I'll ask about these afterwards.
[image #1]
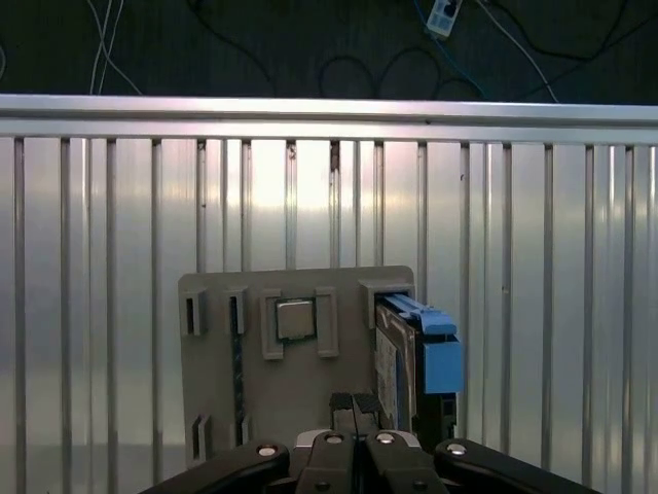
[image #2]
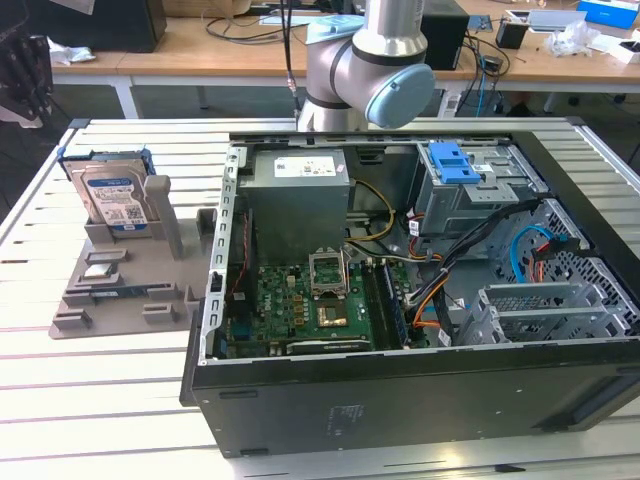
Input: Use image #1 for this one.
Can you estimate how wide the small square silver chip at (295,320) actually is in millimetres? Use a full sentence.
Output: From the image, the width of the small square silver chip at (295,320) is estimated at 32 millimeters.
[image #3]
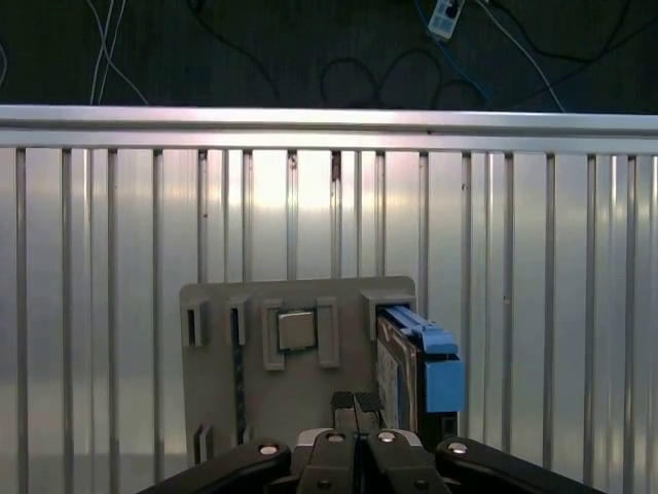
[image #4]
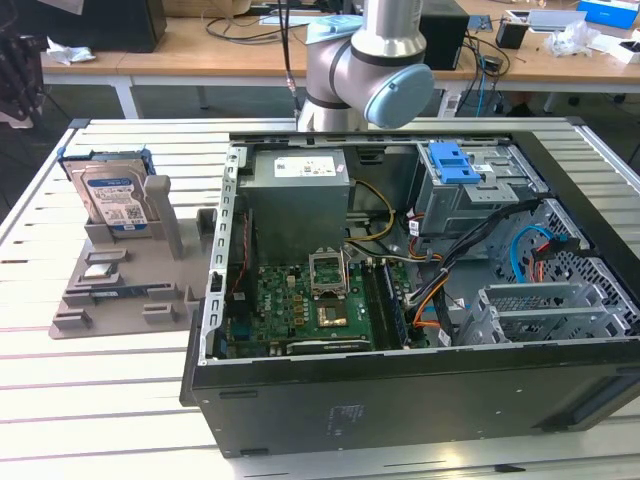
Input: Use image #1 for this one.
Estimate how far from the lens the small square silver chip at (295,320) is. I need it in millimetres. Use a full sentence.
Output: The estimated depth of the small square silver chip at (295,320) from the camera is 350 millimeters.
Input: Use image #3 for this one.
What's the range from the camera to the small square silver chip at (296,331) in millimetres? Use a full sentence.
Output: The distance from the camera to the small square silver chip at (296,331) is 350 millimeters.
